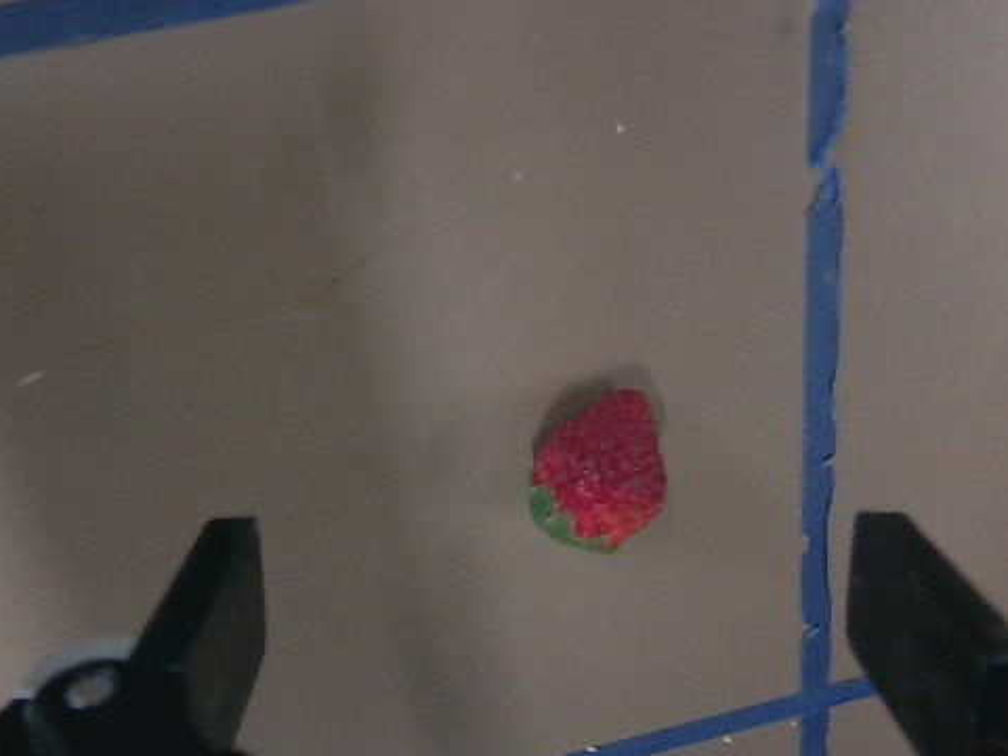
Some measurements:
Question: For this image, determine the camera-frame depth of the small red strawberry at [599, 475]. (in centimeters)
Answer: 22.7 centimeters

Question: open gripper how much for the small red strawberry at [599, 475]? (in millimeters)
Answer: 35 millimeters

